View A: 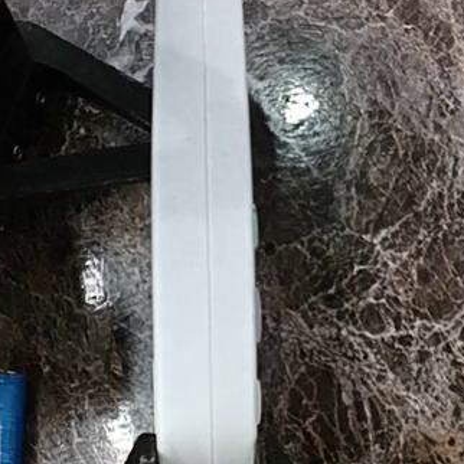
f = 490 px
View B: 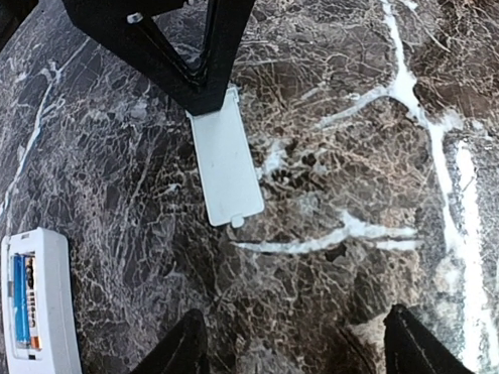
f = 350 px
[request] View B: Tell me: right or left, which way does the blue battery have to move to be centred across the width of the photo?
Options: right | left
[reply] right
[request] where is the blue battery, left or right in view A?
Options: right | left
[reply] left
